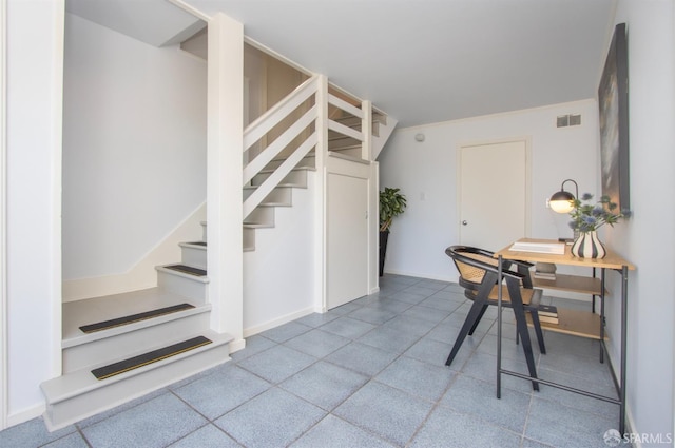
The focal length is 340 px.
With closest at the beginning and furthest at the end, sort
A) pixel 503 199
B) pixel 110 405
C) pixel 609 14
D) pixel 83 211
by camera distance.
1. pixel 110 405
2. pixel 609 14
3. pixel 83 211
4. pixel 503 199

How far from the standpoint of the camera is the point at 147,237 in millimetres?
3119

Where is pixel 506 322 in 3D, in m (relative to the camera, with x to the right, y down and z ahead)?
(1.62, 0.94, 3.21)

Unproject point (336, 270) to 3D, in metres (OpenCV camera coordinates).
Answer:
(-0.01, 0.51, 3.67)

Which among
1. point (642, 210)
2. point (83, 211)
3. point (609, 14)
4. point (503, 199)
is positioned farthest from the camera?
point (503, 199)

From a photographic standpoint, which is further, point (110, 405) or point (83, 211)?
point (83, 211)

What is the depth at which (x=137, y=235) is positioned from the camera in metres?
3.06

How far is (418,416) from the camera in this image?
1.72 m

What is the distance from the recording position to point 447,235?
16.5 ft

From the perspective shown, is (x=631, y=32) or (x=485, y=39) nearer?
(x=631, y=32)

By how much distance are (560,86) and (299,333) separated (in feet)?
12.2

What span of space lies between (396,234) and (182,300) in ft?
11.9

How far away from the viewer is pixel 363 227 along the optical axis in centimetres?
408

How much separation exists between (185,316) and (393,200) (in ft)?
11.8

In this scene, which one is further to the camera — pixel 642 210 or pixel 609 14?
pixel 609 14

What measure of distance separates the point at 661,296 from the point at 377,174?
10.8 feet

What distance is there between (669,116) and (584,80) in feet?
9.41

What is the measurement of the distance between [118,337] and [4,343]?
0.53 metres

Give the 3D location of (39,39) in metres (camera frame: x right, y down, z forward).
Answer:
(-1.51, -0.93, 1.70)

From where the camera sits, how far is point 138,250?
3061 millimetres

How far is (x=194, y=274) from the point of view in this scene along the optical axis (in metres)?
2.67

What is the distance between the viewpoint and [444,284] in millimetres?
4832

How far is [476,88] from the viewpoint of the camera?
3.65 m
